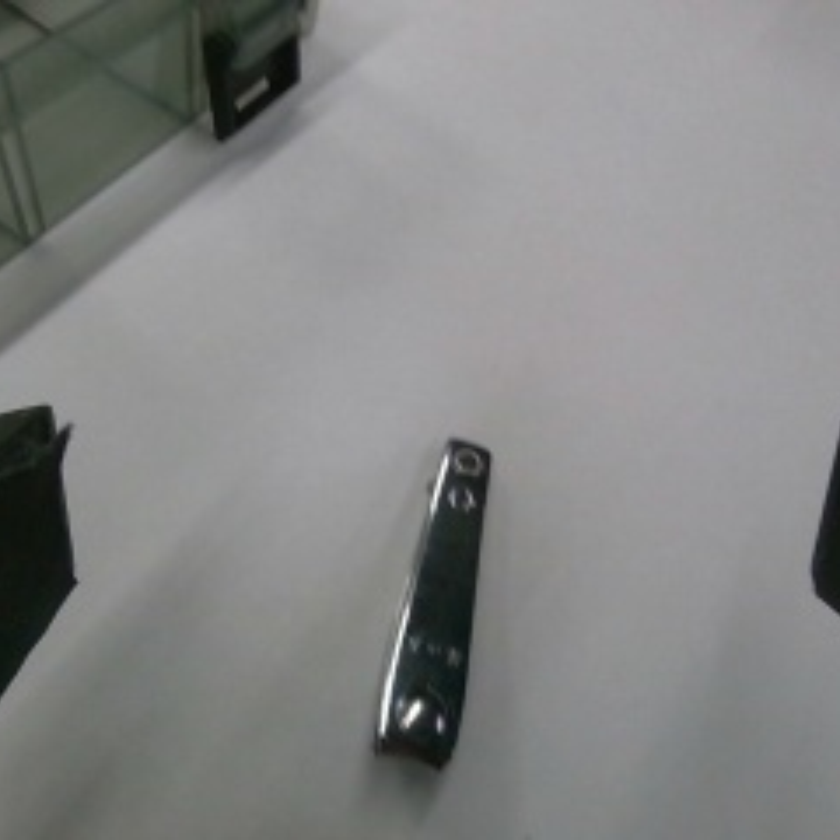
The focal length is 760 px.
Question: Longest side of the chrome nail clipper seen at (432, 607) — how long in cm?
Answer: 5.6 centimetres

Question: How wide does the hand have to open to take the chrome nail clipper seen at (432, 607) in cm?
Answer: 1.2 centimetres

